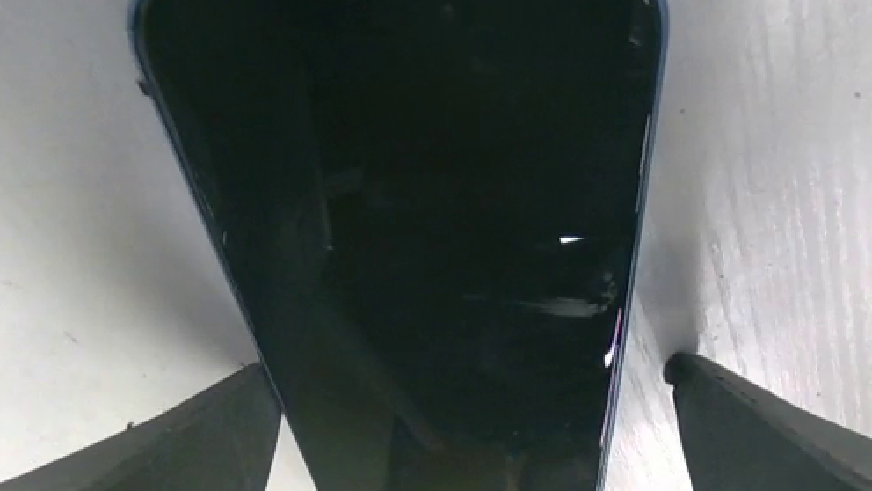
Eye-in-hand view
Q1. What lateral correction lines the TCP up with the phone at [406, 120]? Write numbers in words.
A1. One centimetre to the left.

